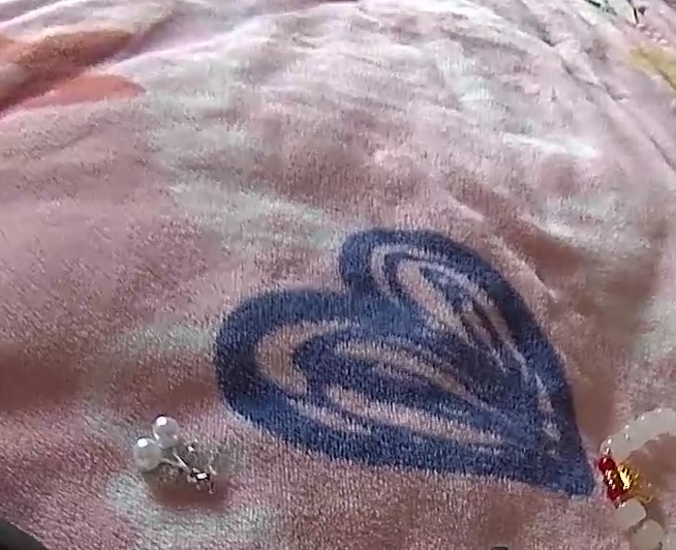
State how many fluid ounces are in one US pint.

16 fluid ounces

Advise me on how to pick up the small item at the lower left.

Grip it gently by the pearl-like beads and lift slowly so that its thin metal parts don't bend or snag the fabric.

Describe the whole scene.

A soft, mostly pink fabric with pale patches fills the view, with a large dark blue heart printed on it. A small piece of jewelry with two pearl-like beads lies at the lower left. Part of a string of pale beads with red and gold accents shows at the right edge.

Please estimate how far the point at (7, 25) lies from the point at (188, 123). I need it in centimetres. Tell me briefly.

It's about 19.0 cm.

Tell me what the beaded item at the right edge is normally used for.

It looks like a beaded bracelet, which is normally worn on the wrist as decoration.

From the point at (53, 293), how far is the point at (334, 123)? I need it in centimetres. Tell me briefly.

It's about 15.8 cm.

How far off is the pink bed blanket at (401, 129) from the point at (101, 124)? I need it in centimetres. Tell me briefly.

14.2 cm

